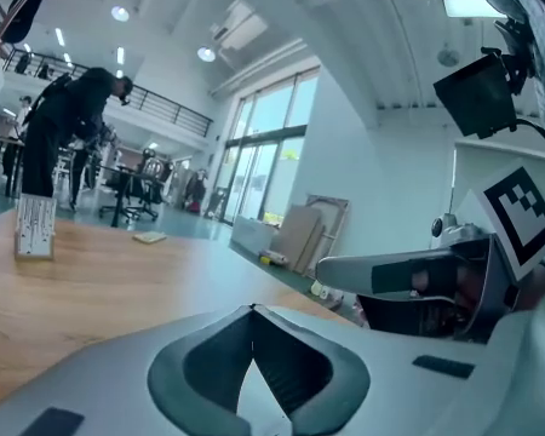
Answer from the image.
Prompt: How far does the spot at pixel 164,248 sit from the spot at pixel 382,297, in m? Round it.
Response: Around 0.70 metres.

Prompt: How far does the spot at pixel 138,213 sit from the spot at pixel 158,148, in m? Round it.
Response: Around 3.64 metres.

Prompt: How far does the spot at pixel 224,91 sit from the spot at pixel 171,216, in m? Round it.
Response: Around 4.62 metres.

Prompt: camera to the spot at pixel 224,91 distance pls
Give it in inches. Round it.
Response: Around 208 inches.

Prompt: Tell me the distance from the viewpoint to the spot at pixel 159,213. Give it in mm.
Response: Around 3438 millimetres.

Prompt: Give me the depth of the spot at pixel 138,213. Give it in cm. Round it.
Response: Around 253 centimetres.

